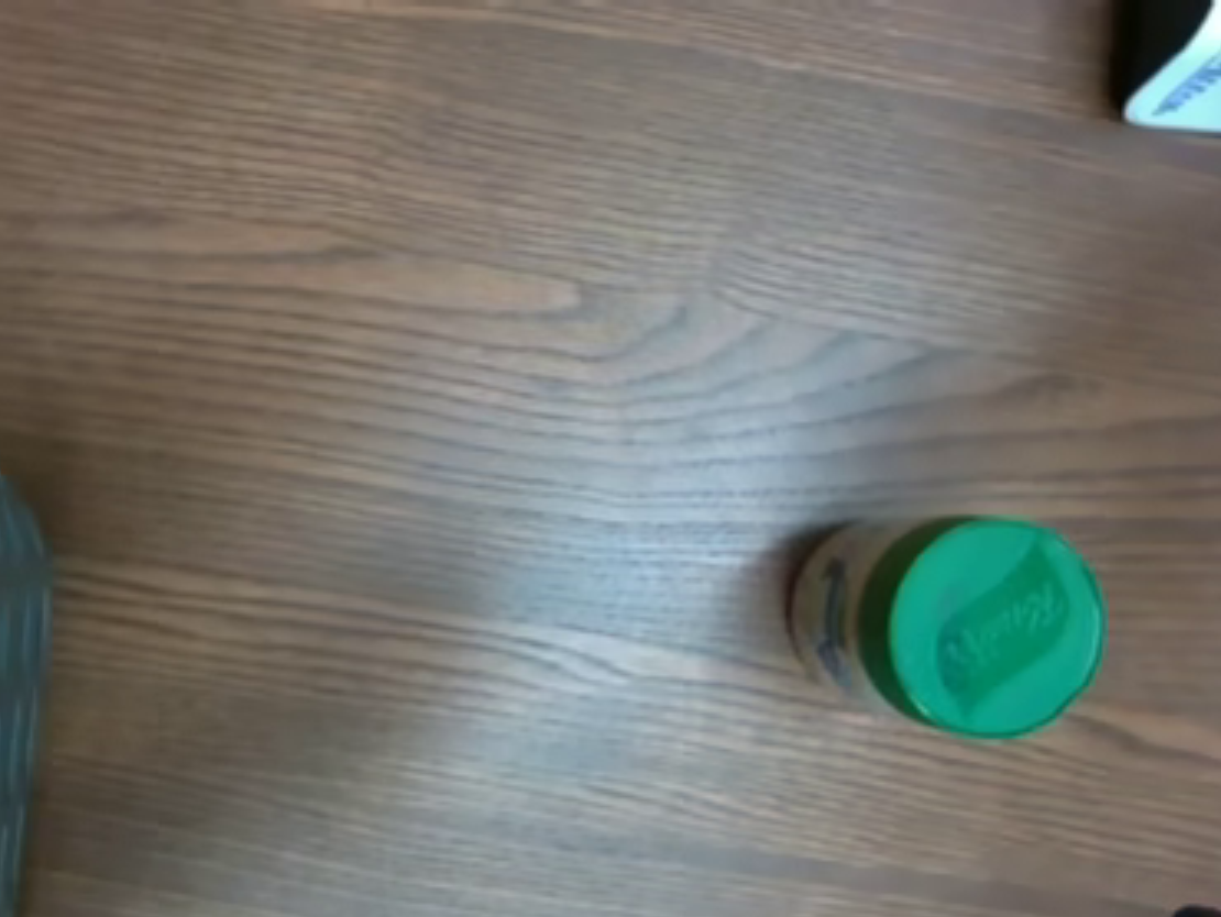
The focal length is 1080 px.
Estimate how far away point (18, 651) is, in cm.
31.8
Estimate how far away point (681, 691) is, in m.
0.39
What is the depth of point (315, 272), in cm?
37.6
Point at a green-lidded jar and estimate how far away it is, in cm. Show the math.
Position in the image: (948, 608)
Edges: (948, 519), (948, 730)
Apparent size = 730 - 519 = 211 px
True size: about 6.1 cm
Depth = focal length * true size / apparent size = 1080 * 6.1 / 211 = 31.2 cm
